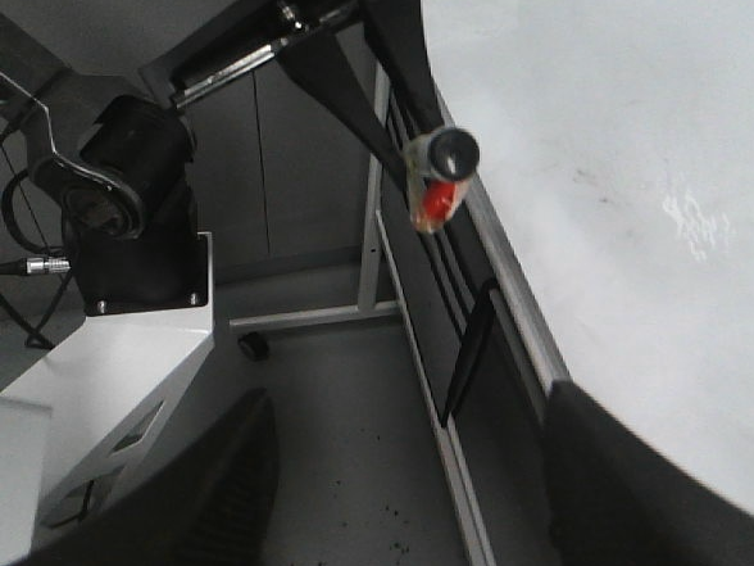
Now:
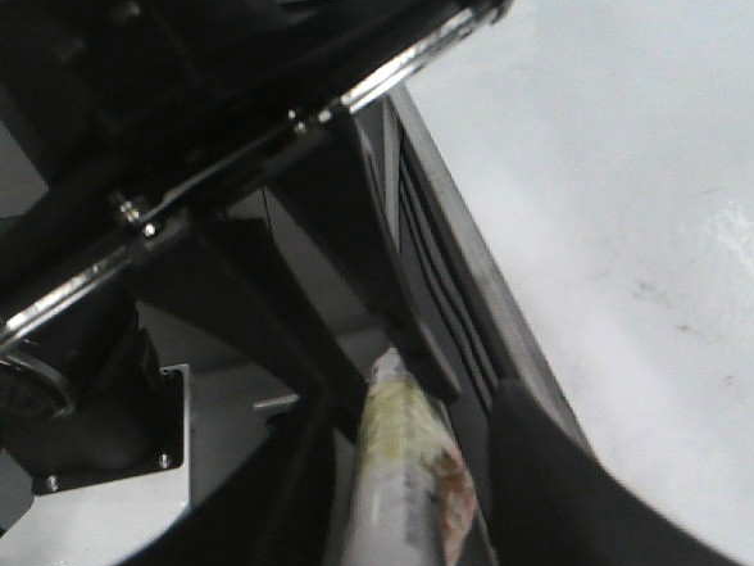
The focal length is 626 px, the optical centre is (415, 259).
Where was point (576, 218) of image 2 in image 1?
[535, 125]
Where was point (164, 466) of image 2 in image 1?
[193, 303]
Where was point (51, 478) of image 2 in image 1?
[101, 303]
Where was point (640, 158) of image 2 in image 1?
[588, 79]
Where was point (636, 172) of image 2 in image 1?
[584, 90]
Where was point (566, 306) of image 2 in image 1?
[521, 190]
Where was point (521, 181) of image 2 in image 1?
[495, 98]
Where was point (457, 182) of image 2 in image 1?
[443, 100]
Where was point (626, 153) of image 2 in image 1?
[578, 75]
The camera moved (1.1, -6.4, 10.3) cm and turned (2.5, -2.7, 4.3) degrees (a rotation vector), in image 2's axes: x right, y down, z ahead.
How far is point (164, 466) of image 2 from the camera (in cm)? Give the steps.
In image 1: (193, 303)
Lens distortion: small
Corrected for the turn = (193, 303) rotated by (-2.5, 2.7, -4.3) degrees = (230, 345)
Parallax in y = 345 - 466 = -121 px
Pixels from centre = 345 - 259 = 86 px
Depth = (focal length × move down - pixels from centre × move ahead) / parallax = (626 × (-6.4) - 86 × 10.3) / (-121) = (-4006.4 - 885.8) / (-121) = -4892.2 / (-121) = 40.4 cm
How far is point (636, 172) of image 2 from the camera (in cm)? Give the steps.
In image 1: (584, 90)
Lens distortion: small
Corrected for the turn = (584, 90) rotated by (-2.5, 2.7, -4.3) degrees = (602, 104)
Parallax in y = 104 - 172 = -68 px
Pixels from centre = 104 - 259 = -155 px
Depth = (focal length × move down - pixels from centre × move ahead) / parallax = (626 × (-6.4) - (-155) × 10.3) / (-68) = (-4006.4 - (-1596.5)) / (-68) = -2409.9 / (-68) = 35.4 cm
